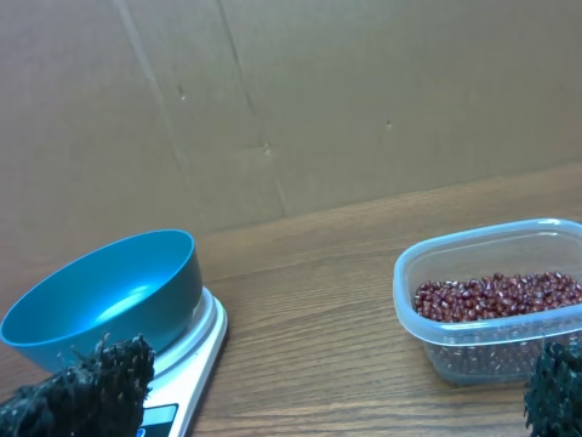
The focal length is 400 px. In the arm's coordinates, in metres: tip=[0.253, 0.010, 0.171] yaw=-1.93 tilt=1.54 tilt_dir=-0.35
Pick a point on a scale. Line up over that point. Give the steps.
Scale: pixel (186, 359)
Spot straight below the gripper: below the image
Gap right in the image ≈ -0.186 m
Gap up in the image ≈ 0.188 m
Image right, in the arm's axes = (cos(yaw), sin(yaw)) = (cos(-1.93), sin(-1.93)) = (-0.352, -0.936)
Image up, in the arm's axes = (-sin(yaw), cos(yaw)) = (0.936, -0.352)
Move = gap right × image right + gap up × image up = -0.186 × (-0.352, -0.936) + 0.188 × (0.936, -0.352) = (0.241, 0.108) m
Goal = tip + move = (0.253, 0.010) + (0.241, 0.108) = (0.494, 0.118) m
Length of the move = √(0.241² + 0.108²) = 0.264 m
Lined up before the move (within 0.02 m)? 0.264 ≥ 0.02, so no
